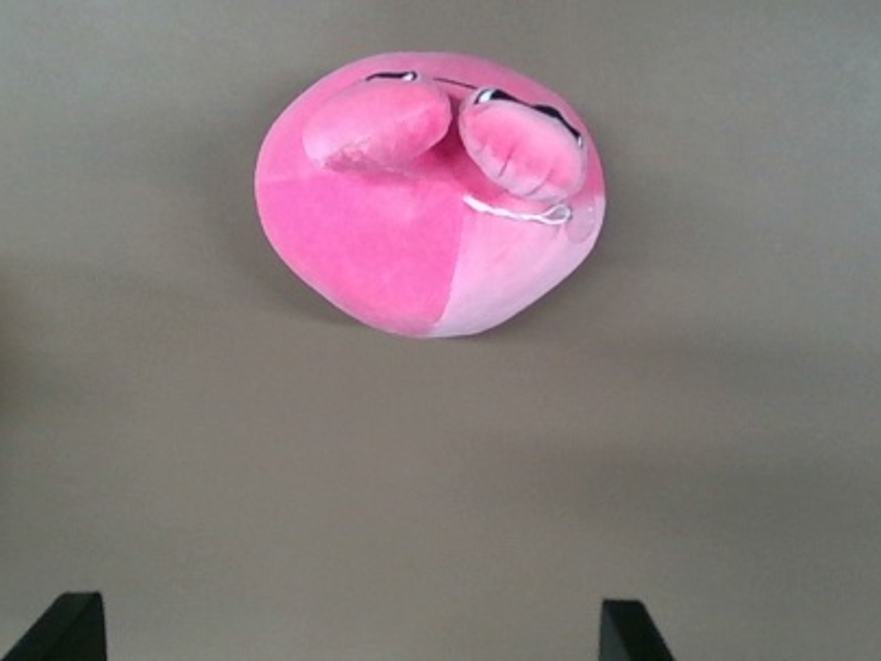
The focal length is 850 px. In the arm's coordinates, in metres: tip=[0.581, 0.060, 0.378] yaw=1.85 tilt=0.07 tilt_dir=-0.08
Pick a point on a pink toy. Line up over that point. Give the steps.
Pink toy: pixel (433, 185)
Spot straight below the gripper: (403, 332)
Offset right in the picture ~ 0.016 m
Offset up in the picture ~ 0.077 m
Picture right, in the arm's axes = (cos(yaw), sin(yaw)) = (cos(1.85), sin(1.85)) = (-0.276, 0.961)
Picture up, in the arm's axes = (-sin(yaw), cos(yaw)) = (-0.961, -0.276)
Move = offset right * picture right + offset up * picture up = 0.016 * (-0.276, 0.961) + 0.077 * (-0.961, -0.276) = (-0.078, -0.006) m
New position = tip + move = (0.581, 0.060) + (-0.078, -0.006) = (0.503, 0.054) m
Distance to move = sqrt((-0.078)**2 + (-0.006)**2) = 0.078 m
Already lined up (within 0.02 m)? 0.078 >= 0.02, so no
